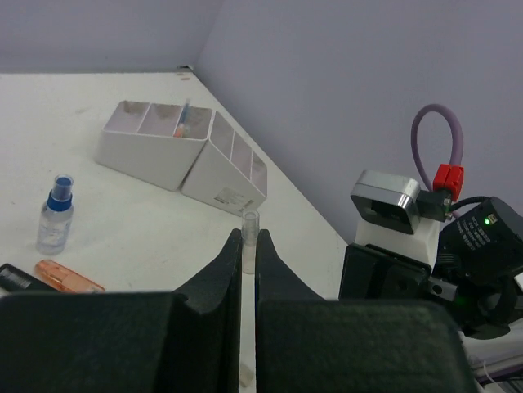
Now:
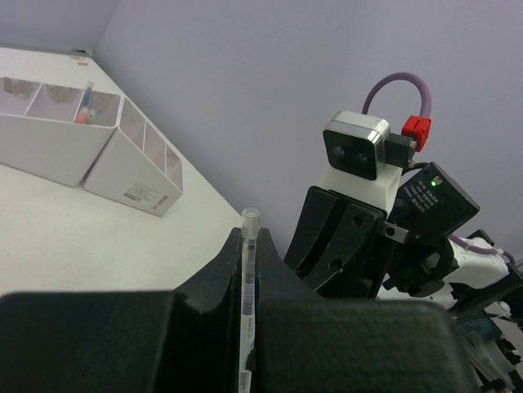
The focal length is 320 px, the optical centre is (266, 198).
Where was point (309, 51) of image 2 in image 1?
[400, 48]
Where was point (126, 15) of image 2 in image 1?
[221, 30]
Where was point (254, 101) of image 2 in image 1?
[340, 104]
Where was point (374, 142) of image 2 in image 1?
moved
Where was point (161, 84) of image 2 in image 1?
[251, 91]
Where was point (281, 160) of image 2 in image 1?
[368, 163]
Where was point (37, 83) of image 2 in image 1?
[147, 103]
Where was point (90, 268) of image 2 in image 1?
[184, 264]
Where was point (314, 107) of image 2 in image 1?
[405, 107]
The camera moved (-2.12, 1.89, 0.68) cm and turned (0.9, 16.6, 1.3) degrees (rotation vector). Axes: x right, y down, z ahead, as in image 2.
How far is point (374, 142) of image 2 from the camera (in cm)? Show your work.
Same point in image 1: it moved, so can't triangulate
Estimated depth ≈ 20.6 cm
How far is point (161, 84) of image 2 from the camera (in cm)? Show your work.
Same point in image 1: (251, 91)
Lens distortion: small
Corrected for the turn = (251, 91) rotated by (-0.9, -16.6, -1.3) degrees = (152, 92)
Parallax in x = 152 - 161 = -9 px, too small to triangulate
Estimated depth ≈ 78.6 cm
